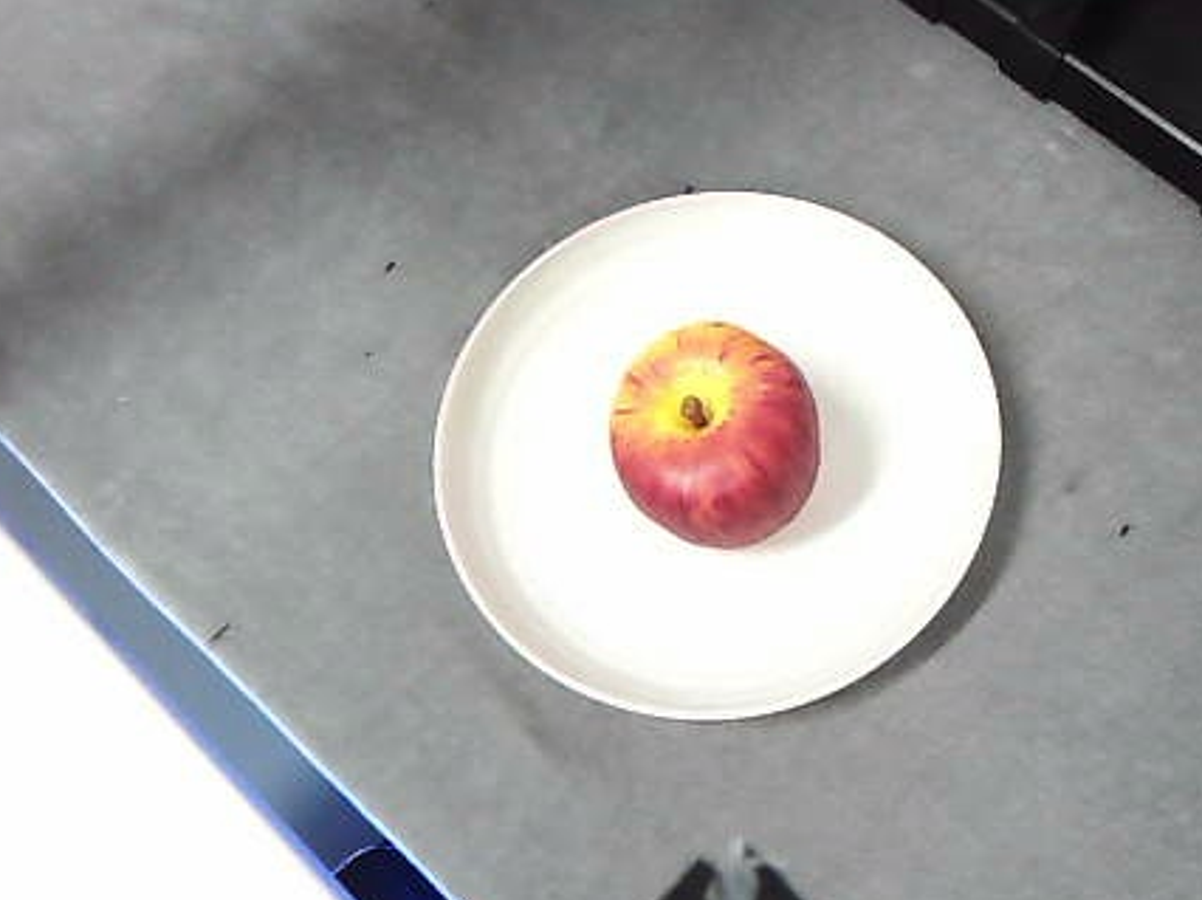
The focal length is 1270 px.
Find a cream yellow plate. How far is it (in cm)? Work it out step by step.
Location: (557, 534)
Edge pixels: (433, 457), (1000, 457)
Apparent size = 1000 - 433 = 567 px
Real size ≈ 20.2 cm
Depth = focal length * real size / apparent size = 1270 * 20.2 / 567 = 45.2 cm
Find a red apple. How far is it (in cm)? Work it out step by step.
Location: (715, 435)
Edge pixels: (715, 323), (715, 548)
Apparent size = 548 - 323 = 225 px
Real size ≈ 7.4 cm
Depth = focal length * real size / apparent size = 1270 * 7.4 / 225 = 41.8 cm
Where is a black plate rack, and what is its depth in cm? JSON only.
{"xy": [1175, 86], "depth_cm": 49.1}
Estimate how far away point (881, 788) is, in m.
0.434
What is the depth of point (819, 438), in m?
0.431
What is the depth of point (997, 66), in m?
0.506
